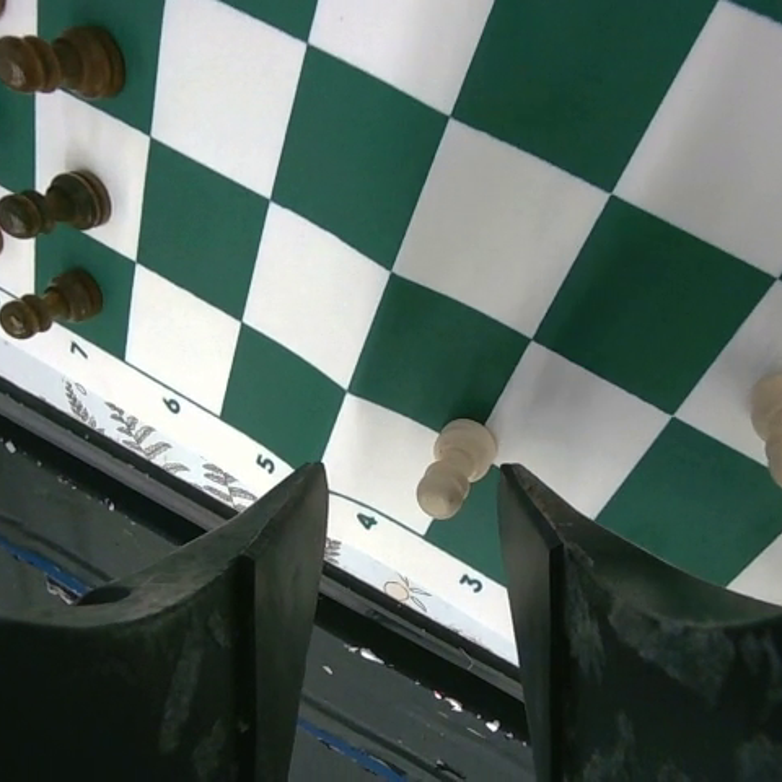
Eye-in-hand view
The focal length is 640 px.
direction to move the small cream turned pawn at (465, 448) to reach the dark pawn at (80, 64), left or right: left
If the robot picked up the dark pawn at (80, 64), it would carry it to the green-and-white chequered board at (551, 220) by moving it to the right in the frame.
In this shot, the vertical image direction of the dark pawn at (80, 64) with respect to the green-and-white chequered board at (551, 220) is up.
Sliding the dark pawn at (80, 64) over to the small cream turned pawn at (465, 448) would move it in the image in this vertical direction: down.
